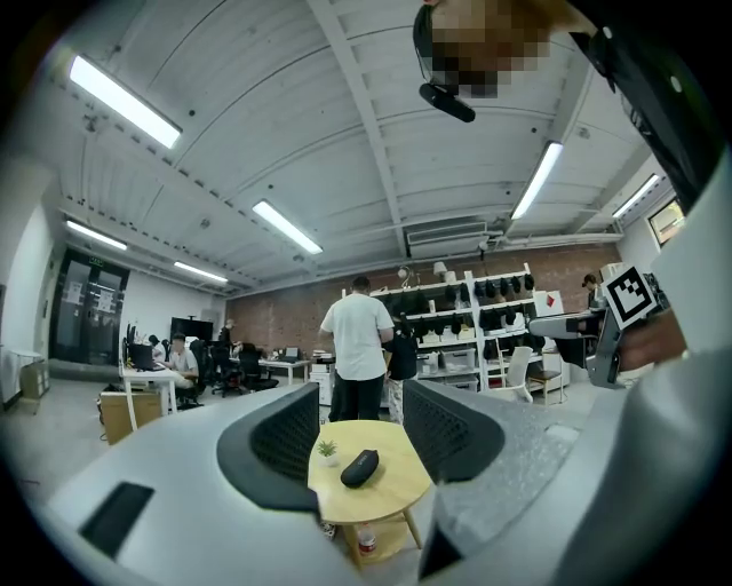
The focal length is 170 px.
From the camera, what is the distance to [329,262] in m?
3.876

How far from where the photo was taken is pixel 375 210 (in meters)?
2.355

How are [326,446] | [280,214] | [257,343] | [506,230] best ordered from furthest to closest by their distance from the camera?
[257,343] → [506,230] → [280,214] → [326,446]

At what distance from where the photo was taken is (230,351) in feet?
10.620

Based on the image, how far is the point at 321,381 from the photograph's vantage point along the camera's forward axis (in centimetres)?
288.1

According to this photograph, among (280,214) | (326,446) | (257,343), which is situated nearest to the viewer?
(326,446)

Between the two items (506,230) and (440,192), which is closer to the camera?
(440,192)

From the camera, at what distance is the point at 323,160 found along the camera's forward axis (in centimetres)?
153.0

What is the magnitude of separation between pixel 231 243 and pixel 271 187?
65.71 inches

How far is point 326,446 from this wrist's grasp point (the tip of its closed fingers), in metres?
0.601

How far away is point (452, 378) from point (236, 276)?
5.123 m

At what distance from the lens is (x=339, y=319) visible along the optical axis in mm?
1531

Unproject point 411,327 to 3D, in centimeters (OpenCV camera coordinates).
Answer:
(53.5, 38.5, 192.9)

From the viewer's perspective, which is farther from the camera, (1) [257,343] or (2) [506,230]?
(1) [257,343]

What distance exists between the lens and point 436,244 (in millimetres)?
2722

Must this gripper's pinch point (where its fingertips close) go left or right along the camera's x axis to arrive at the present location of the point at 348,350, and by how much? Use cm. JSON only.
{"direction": "left", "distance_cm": 14.9}

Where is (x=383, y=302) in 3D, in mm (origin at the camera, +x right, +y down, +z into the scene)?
(311, 136, 2790)

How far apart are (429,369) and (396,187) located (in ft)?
7.985

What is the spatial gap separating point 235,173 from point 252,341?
4122 millimetres

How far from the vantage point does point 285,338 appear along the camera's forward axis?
12.723 ft

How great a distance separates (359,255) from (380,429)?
10.945ft

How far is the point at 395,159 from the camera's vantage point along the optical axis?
5.141 feet

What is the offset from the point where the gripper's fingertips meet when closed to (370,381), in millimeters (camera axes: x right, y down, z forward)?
(39, 703, 1293)

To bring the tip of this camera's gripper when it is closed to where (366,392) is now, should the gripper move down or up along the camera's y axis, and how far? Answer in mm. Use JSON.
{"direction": "down", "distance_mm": 803}

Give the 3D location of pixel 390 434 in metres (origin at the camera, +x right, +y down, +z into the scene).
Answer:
(0.113, 0.610, 0.629)

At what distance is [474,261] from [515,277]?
36.58 inches

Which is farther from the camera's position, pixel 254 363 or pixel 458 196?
pixel 254 363
